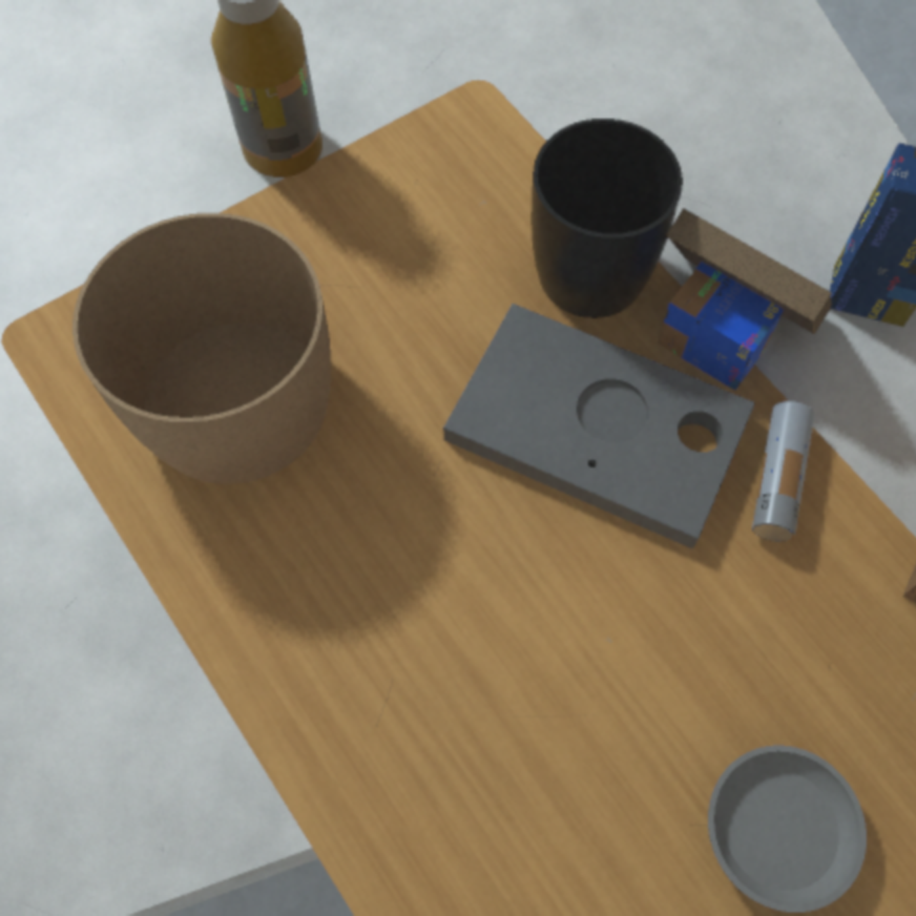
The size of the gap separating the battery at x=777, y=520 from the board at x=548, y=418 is 0.010 metres.
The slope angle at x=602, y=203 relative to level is 82°.
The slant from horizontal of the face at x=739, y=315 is 0°.
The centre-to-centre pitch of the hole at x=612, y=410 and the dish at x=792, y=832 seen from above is 0.214 metres.
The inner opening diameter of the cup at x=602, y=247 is 0.069 metres.
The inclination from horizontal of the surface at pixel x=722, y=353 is 90°.
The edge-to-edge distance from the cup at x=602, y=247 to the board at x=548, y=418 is 0.013 metres.
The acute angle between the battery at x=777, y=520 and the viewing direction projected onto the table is 17°.
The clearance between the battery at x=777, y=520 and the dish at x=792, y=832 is 0.102 metres.
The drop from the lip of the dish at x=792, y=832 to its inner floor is 0.010 metres.
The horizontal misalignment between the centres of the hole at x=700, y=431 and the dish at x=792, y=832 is 0.192 metres.
